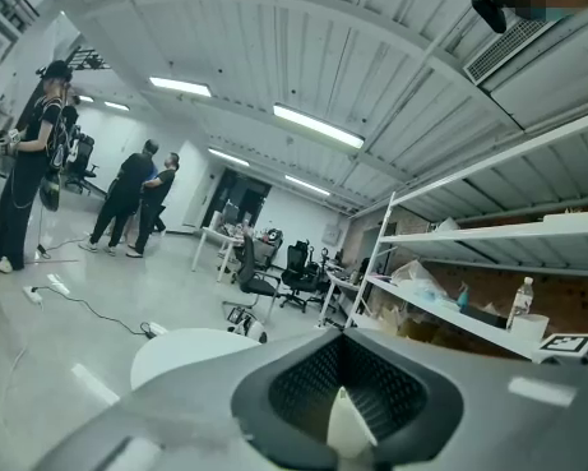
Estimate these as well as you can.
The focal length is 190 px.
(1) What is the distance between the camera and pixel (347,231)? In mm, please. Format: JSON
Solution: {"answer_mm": 5086}
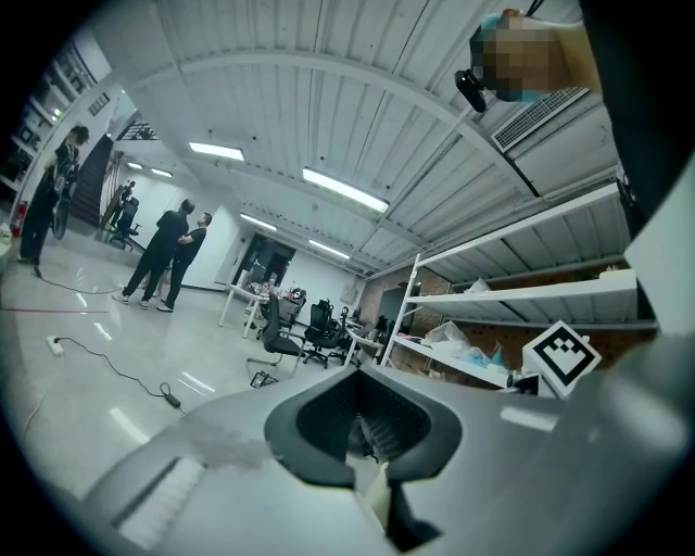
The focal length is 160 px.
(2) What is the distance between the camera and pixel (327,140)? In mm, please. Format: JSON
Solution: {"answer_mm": 1636}
